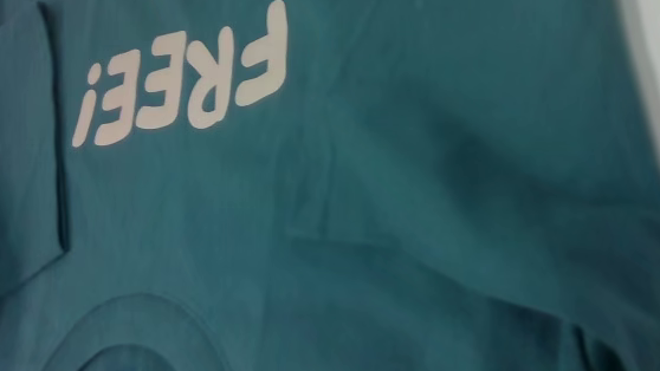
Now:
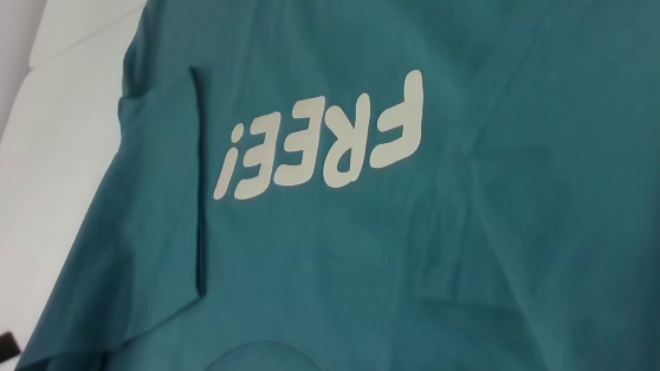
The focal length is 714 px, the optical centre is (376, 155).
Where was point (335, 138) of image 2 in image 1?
[198, 76]
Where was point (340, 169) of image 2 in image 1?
[205, 109]
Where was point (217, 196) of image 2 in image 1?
[76, 144]
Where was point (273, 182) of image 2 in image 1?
[136, 125]
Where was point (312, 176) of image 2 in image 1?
[177, 117]
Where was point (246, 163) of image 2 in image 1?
[105, 106]
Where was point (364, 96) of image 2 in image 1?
[227, 29]
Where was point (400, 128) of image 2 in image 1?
[265, 62]
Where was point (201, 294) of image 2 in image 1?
[65, 249]
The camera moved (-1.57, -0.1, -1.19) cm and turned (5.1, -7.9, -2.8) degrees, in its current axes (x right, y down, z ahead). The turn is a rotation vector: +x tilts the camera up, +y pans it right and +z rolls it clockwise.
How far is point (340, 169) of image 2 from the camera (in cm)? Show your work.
Same point in image 1: (205, 109)
Lens distortion: small
Without the rotation = (205, 109) rotated by (-5.1, 7.9, 2.8) degrees = (308, 167)
Parallax in x = 308 - 340 = -32 px
Pixels from centre = 308 - 376 = -68 px
Depth = (focal length * move right - pixels from centre * move ahead) / parallax = (714 * (-1.57) - (-68) * (-1.19)) / (-32) = (-1120.98 - 80.92) / (-32) = -1201.9 / (-32) = 37.6 cm
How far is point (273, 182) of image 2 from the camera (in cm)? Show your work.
Same point in image 1: (136, 125)
Lens distortion: small
Without the rotation = (136, 125) rotated by (-5.1, 7.9, 2.8) degrees = (242, 180)
Parallax in x = 242 - 273 = -31 px
Pixels from centre = 242 - 376 = -134 px
Depth = (focal length * move right - pixels from centre * move ahead) / parallax = (714 * (-1.57) - (-134) * (-1.19)) / (-31) = (-1120.98 - 159.46) / (-31) = -1280.44 / (-31) = 41.3 cm
